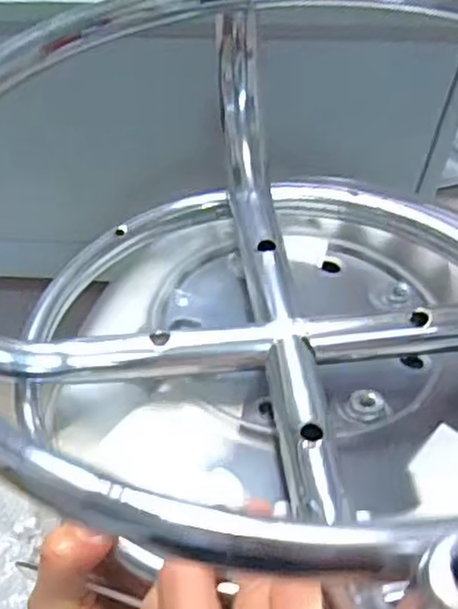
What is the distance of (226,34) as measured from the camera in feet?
1.335

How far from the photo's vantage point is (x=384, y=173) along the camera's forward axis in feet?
2.383

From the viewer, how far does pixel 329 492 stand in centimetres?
25.9

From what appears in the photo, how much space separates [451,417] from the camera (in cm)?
33.1

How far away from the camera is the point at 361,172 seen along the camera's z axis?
2.404 feet

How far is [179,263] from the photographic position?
0.405 meters

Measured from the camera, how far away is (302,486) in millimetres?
264

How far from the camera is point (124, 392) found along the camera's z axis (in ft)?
1.107
